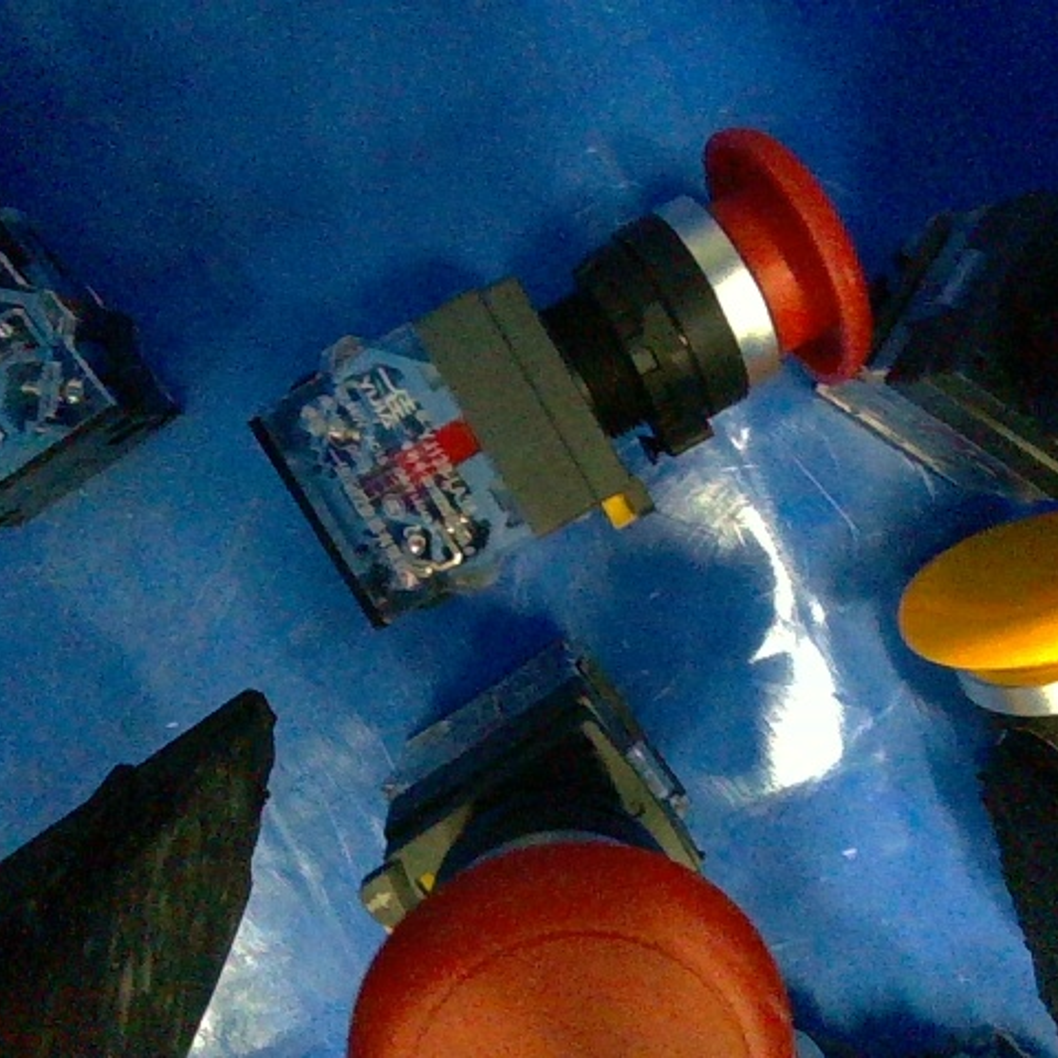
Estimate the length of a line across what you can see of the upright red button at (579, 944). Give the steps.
Real size ≈ 3.2 cm
Opposite edges: (384, 944), (763, 944)
Size in the image = 763 - 384 = 379 px
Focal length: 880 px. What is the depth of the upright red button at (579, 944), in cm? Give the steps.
Distance from the camera = focal length × real size / size in the image = 880 × 3.2 / 379 = 7.4 cm
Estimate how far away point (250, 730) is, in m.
0.094
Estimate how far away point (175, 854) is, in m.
0.078
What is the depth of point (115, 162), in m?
0.136
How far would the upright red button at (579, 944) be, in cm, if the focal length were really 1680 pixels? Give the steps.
Distance from the camera = focal length × real size / size in the image = 1680 × 3.2 / 379 = 14.2 cm
